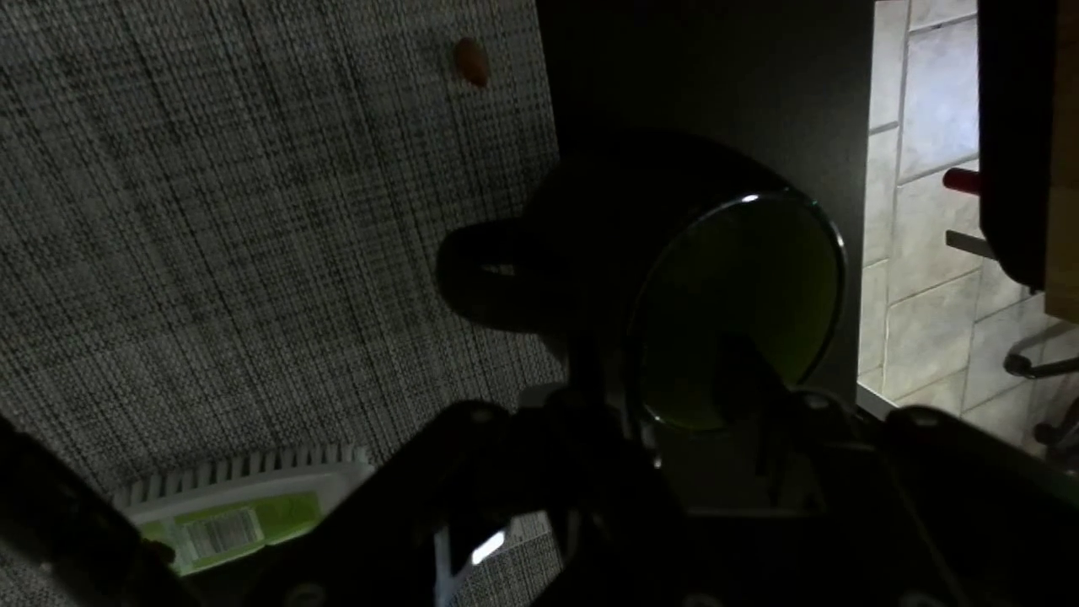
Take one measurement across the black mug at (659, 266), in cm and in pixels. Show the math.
Real size ≈ 12.1 cm
Edges: (531, 198), (822, 352)
Apparent size = √((822 − 531)² + (352 − 198)²) = 329 px
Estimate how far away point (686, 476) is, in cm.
36.9
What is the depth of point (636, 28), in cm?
26.1
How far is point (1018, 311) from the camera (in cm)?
172.0
